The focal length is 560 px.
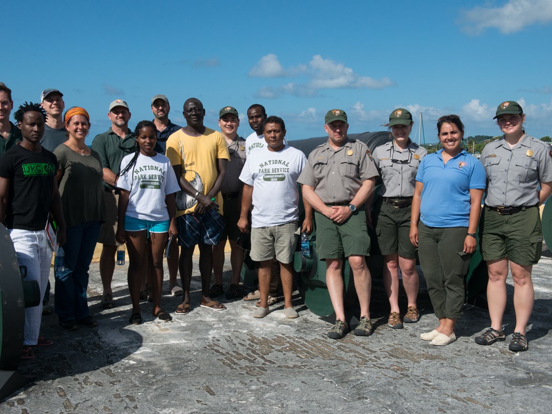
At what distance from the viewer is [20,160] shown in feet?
12.6

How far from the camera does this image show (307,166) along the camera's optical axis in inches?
190

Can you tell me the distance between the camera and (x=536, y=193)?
4.36 metres

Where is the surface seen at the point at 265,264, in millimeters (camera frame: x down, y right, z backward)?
(541, -98, -5198)

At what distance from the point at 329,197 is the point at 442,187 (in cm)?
91

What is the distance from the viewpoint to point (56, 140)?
5126mm

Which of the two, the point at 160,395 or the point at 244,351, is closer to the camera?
the point at 160,395

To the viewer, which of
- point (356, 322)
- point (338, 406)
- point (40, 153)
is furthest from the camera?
point (356, 322)

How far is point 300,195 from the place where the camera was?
581 centimetres

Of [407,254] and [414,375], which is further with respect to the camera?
[407,254]

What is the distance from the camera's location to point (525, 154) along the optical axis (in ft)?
14.0

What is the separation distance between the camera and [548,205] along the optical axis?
7571 millimetres

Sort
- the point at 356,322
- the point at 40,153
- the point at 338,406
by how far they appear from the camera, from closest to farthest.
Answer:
the point at 338,406 < the point at 40,153 < the point at 356,322

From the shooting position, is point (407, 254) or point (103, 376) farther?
point (407, 254)

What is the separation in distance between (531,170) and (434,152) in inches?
28.4

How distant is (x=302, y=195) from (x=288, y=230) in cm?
35

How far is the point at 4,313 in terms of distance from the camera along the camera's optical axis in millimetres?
3183

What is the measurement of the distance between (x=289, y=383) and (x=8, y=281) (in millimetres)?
1821

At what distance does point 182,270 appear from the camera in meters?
5.32

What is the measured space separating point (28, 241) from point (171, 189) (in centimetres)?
142

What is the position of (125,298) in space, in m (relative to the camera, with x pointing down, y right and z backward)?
(0.96, -1.57, -5.79)

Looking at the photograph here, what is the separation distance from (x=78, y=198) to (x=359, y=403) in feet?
9.23

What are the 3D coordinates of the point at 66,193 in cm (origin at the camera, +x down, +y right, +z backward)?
(-11, -174, -458)
